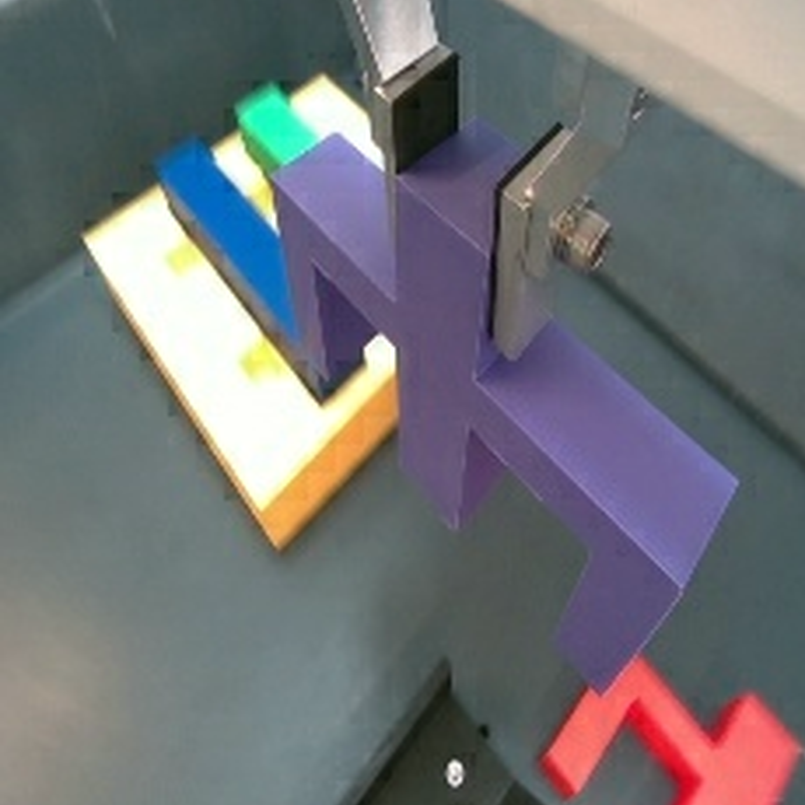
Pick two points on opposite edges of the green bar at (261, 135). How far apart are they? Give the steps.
Actual size: about 4.5 cm
Edge pixels: (245, 149), (291, 112)
Size in pixels = sqrt((291 - 245)^2 + (149 - 112)^2) = 59 px
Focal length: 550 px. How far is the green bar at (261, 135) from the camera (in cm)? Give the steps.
Depth = focal length * actual size / size in pixels = 550 * 4.5 / 59 = 41.9 cm
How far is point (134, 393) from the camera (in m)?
0.416
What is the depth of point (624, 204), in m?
0.452
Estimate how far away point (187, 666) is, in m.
0.331
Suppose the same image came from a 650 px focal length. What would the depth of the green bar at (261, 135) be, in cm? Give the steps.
Depth = focal length * actual size / size in pixels = 650 * 4.5 / 59 = 49.6 cm
